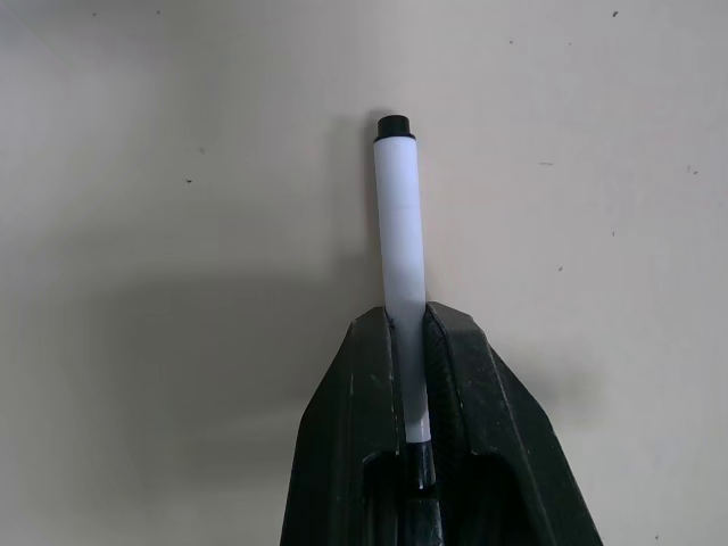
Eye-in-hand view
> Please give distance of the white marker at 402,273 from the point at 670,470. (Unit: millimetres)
81mm.
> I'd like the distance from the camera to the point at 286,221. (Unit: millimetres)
102mm.
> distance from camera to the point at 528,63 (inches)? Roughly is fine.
4in.
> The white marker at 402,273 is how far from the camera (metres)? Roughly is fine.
0.10m.
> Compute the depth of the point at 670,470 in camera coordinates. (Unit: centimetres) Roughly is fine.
11cm.
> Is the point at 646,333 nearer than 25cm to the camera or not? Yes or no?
Yes.
